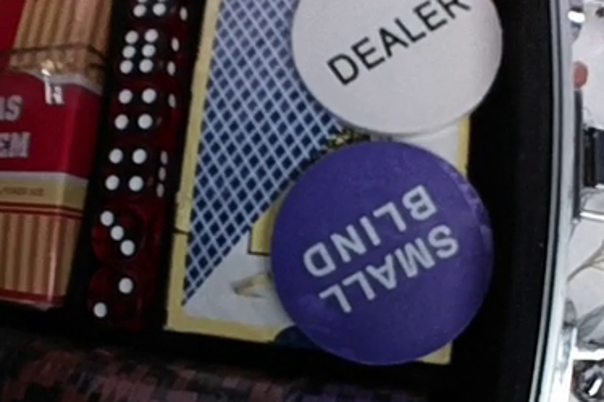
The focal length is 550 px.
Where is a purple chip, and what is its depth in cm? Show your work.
Location: (383, 231)
Opposite edges: (381, 142), (381, 364)
Span in the image = 364 - 142 = 222 px
Actual span ≈ 4.6 cm
Depth = focal length · actual span / span in the image = 550 · 4.6 / 222 = 11.4 cm
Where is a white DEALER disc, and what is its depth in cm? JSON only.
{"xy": [396, 33], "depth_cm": 11.0}
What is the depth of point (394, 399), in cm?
10.7
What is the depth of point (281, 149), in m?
0.119
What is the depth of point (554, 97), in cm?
10.1
